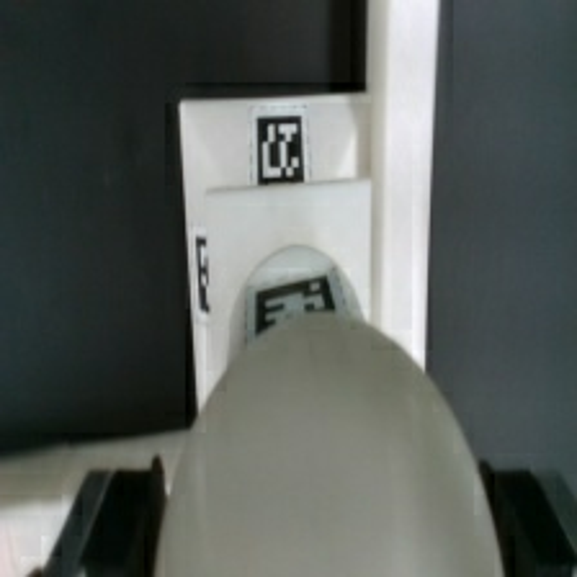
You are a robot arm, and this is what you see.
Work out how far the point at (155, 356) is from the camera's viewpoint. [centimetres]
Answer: The camera is 20.3 centimetres from the point at (155, 356).
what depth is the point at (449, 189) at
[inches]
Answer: The point at (449, 189) sits about 8.2 inches away.
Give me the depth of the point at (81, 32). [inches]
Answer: About 7.0 inches.
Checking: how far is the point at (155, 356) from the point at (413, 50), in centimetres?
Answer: Estimated: 14.3 centimetres.
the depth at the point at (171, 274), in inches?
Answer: 7.8 inches from the camera.
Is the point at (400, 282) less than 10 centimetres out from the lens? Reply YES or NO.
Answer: NO
